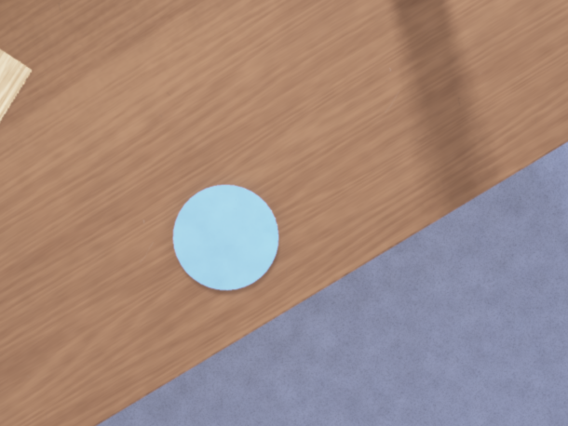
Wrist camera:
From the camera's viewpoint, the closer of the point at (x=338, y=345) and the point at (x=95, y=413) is the point at (x=95, y=413).
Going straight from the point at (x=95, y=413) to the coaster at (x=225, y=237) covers 206mm.
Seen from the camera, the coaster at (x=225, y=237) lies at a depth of 432mm.
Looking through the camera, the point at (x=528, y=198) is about 1276mm away.
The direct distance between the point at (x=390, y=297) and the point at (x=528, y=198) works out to 454mm.
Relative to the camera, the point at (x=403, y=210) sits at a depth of 432mm.
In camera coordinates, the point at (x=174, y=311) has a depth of 439mm.
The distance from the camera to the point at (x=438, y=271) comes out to 1287mm.
